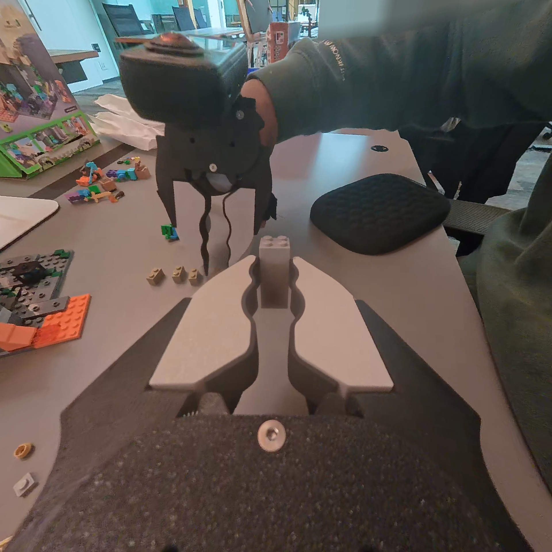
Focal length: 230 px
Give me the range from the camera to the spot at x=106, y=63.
4494 millimetres
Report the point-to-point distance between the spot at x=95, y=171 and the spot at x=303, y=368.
496 millimetres
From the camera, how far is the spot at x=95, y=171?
393 millimetres
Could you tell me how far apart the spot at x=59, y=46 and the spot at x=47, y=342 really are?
6226 millimetres
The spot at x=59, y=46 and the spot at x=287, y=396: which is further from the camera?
the spot at x=59, y=46
